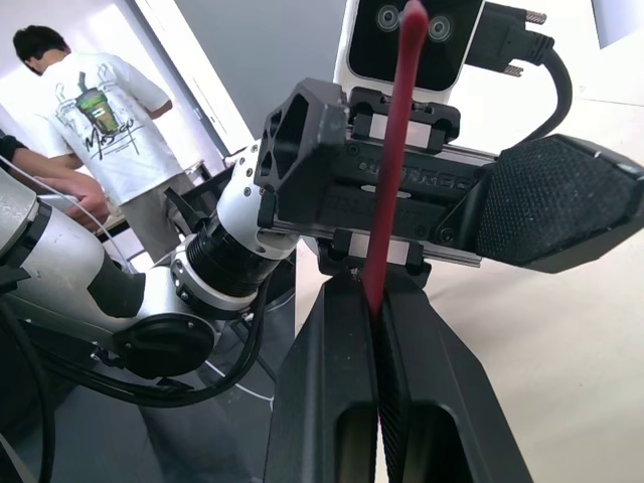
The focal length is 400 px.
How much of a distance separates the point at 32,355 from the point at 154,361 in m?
0.073

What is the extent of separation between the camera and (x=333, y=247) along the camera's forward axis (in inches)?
4.97

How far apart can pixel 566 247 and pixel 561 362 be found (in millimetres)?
170

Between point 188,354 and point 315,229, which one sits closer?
point 315,229

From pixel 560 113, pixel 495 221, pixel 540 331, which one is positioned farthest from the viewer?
pixel 540 331

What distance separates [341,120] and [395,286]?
0.115ft

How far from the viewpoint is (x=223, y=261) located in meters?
0.259

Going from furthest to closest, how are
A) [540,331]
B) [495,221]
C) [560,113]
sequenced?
[540,331] > [560,113] > [495,221]

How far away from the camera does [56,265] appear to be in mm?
226

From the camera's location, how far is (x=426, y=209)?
0.404ft

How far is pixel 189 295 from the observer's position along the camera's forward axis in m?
0.270

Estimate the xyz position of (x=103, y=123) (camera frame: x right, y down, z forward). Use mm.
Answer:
(-803, -430, 1430)

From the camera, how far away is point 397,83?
7.4 centimetres

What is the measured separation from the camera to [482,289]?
0.929 ft

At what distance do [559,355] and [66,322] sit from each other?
0.283 metres

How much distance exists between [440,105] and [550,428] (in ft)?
0.518

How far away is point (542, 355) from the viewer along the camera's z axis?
0.712 ft

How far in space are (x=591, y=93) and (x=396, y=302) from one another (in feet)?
1.776

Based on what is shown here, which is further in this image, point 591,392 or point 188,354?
point 188,354

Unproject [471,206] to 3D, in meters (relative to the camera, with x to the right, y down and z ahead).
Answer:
(0.042, -0.010, 0.114)

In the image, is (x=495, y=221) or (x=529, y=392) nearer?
(x=495, y=221)

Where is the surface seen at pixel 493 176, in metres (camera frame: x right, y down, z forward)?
(0.045, -0.017, 0.105)

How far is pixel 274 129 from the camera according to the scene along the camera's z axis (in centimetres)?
11.7
